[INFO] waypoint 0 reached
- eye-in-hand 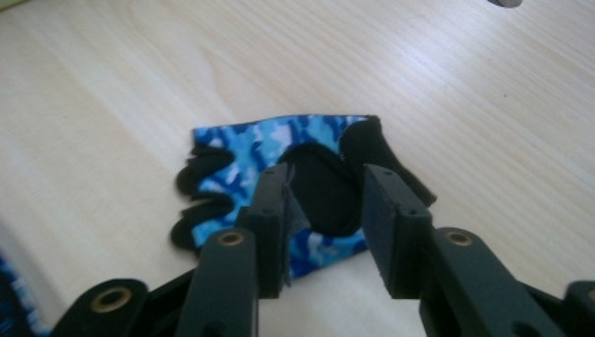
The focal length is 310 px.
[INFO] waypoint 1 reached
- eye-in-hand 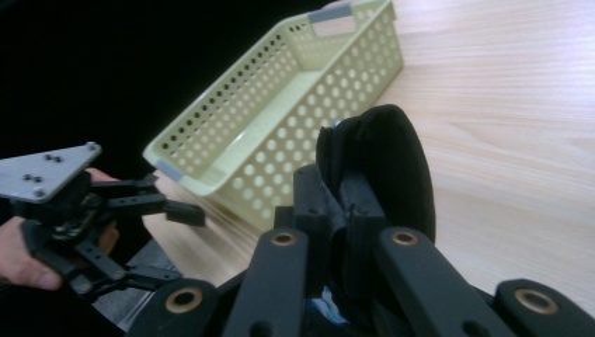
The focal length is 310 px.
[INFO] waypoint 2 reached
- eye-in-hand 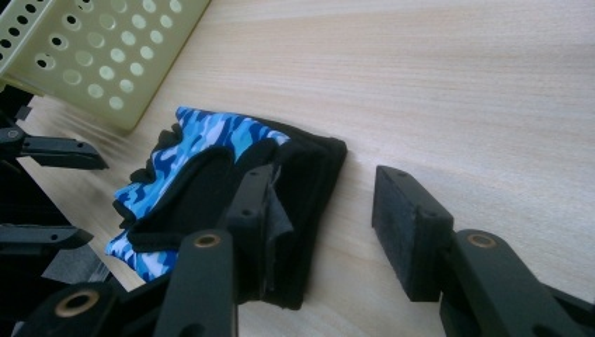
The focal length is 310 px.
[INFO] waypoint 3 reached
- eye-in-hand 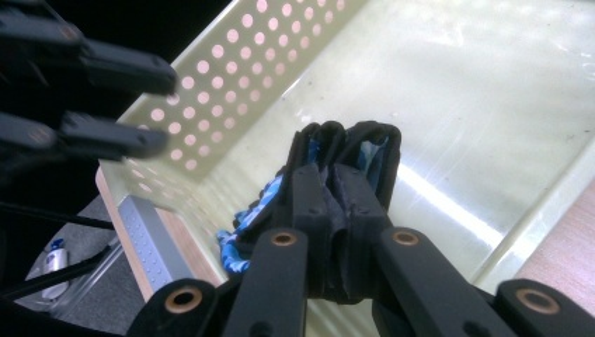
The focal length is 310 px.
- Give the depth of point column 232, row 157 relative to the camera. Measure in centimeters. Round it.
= 25
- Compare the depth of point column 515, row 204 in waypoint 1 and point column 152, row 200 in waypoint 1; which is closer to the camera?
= point column 515, row 204 in waypoint 1
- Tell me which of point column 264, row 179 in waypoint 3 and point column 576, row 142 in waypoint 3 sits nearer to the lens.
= point column 576, row 142 in waypoint 3
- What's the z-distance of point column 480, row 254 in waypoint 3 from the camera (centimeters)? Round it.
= 15
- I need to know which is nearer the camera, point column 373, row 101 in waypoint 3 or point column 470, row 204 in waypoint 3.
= point column 470, row 204 in waypoint 3
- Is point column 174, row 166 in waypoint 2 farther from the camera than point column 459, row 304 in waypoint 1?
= Yep.
